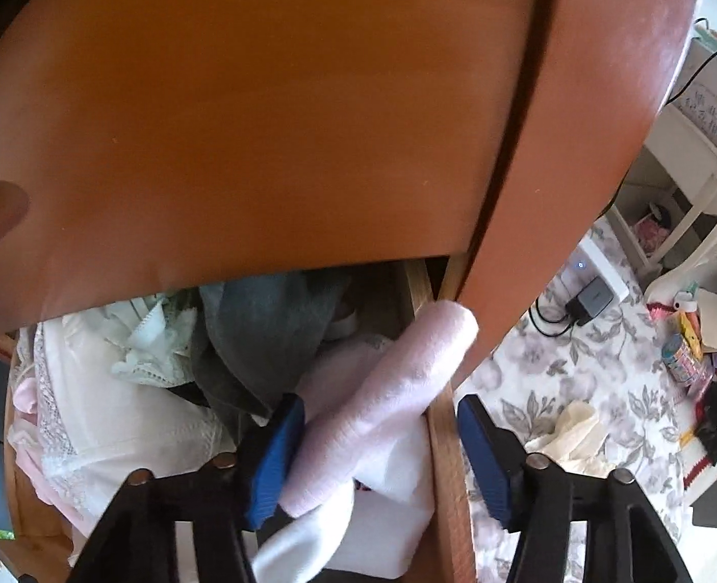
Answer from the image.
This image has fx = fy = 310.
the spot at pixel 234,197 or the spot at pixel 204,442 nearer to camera The spot at pixel 234,197
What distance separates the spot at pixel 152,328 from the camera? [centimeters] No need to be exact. Approx. 11 cm
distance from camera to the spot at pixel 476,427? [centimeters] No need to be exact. Approx. 9 cm
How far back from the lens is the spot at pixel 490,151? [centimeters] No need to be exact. Approx. 7 cm
